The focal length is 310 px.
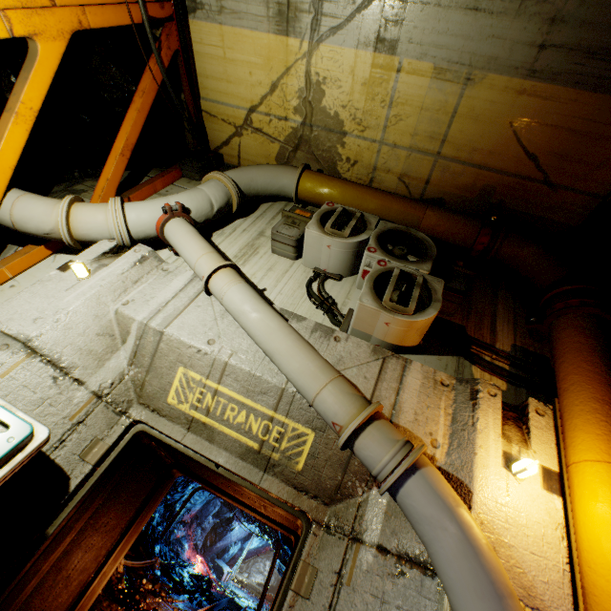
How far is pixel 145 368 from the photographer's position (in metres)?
3.13

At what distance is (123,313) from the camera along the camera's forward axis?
10.6 feet

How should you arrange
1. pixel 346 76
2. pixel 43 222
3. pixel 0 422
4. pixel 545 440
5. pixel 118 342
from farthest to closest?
pixel 346 76, pixel 43 222, pixel 118 342, pixel 545 440, pixel 0 422

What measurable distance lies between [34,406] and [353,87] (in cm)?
535

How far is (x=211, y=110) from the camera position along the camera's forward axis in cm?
557

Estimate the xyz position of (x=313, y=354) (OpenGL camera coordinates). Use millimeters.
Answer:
(70, -425, -2643)

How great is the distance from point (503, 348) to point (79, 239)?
5.27 meters

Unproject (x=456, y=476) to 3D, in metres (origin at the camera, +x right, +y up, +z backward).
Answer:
(1.17, -1.32, -2.35)

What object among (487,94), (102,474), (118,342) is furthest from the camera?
(487,94)

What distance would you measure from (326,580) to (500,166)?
5.20m

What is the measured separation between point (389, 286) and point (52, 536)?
12.2 feet

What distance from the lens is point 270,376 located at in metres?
2.86

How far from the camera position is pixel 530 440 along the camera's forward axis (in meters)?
2.53

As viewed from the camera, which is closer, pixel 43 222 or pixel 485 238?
pixel 43 222

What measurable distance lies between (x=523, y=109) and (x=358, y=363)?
383 cm

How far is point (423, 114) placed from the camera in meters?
4.28

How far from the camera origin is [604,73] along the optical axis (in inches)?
132

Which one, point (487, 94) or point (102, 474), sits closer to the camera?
point (102, 474)

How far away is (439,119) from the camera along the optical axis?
4246 millimetres

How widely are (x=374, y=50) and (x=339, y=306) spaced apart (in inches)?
135

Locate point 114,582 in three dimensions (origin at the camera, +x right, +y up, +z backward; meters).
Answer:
(-4.84, -7.02, -7.73)

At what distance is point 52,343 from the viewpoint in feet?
9.40

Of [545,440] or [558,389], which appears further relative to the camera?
[558,389]
